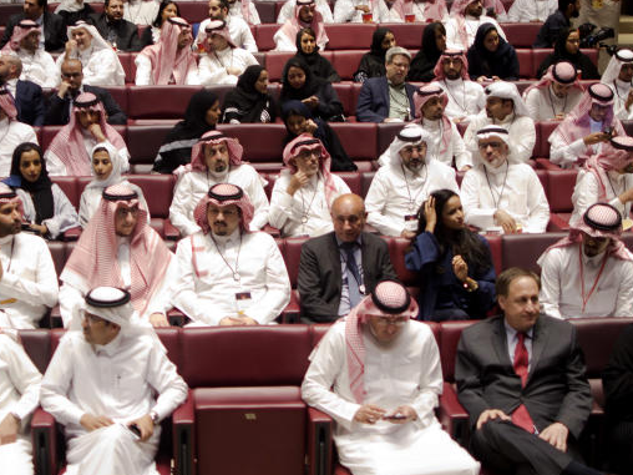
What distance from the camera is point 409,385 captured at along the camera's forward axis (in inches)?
192

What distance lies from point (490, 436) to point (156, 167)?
11.1ft

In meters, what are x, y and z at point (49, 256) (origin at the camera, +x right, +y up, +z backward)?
(-1.28, -0.09, -5.69)

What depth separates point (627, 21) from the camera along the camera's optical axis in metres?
12.1

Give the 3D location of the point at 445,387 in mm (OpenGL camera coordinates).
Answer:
(540, -626, -5068)

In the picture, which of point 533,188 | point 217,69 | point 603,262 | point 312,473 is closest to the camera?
point 312,473

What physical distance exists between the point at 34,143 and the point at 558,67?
360cm

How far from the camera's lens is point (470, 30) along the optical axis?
10004 millimetres

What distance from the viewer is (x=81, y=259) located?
18.7 ft

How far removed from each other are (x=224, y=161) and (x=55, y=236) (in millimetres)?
1002

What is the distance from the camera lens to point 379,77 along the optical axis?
8354 millimetres

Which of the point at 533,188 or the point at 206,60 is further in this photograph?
the point at 206,60

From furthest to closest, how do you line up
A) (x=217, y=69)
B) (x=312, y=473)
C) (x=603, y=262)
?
(x=217, y=69), (x=603, y=262), (x=312, y=473)

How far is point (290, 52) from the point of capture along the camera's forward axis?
31.1 ft

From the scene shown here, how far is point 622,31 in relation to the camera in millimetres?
11796

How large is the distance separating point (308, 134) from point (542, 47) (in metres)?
3.04

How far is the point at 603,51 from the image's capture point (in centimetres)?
1052

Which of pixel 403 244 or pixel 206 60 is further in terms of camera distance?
pixel 206 60

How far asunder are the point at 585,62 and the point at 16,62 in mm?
4170

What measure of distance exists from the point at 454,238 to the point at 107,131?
2.53 metres

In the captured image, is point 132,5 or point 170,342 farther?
point 132,5

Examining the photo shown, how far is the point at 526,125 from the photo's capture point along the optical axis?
750 centimetres

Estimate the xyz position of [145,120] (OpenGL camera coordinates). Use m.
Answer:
(-1.21, 0.83, -8.38)
